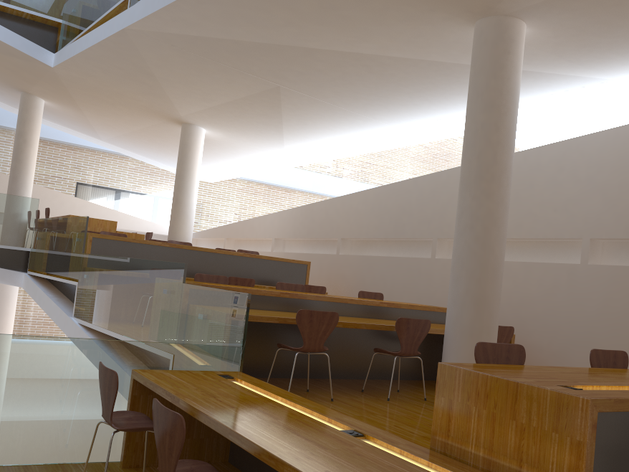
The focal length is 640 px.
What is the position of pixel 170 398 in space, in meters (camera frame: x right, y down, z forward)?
(-0.77, 0.87, 3.38)

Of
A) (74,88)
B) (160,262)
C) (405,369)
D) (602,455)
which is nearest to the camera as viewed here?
(602,455)

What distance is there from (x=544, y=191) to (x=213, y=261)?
4264mm

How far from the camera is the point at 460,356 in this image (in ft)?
16.7

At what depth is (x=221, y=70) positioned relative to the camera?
26.6ft

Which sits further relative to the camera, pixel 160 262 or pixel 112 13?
pixel 112 13

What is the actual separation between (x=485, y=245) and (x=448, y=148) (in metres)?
3.57

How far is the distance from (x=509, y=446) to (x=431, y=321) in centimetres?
442

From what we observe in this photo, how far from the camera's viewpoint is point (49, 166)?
14224 millimetres

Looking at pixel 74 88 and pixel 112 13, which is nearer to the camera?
pixel 112 13

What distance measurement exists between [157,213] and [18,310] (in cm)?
380

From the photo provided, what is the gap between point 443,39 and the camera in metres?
6.02

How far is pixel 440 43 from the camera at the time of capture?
613 centimetres

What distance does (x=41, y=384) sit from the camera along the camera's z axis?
3.83 metres

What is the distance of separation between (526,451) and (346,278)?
7445mm

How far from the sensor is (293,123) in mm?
9849

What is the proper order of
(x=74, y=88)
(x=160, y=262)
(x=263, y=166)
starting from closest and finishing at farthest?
1. (x=160, y=262)
2. (x=74, y=88)
3. (x=263, y=166)

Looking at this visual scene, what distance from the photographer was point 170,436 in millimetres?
2568

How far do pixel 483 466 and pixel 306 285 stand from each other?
604cm

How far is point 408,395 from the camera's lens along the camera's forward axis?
5609mm

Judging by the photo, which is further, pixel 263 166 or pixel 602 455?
pixel 263 166

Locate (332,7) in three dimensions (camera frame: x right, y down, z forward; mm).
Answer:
(156, -2026, 5670)

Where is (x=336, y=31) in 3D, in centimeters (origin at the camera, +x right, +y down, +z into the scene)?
(21, -200, 625)
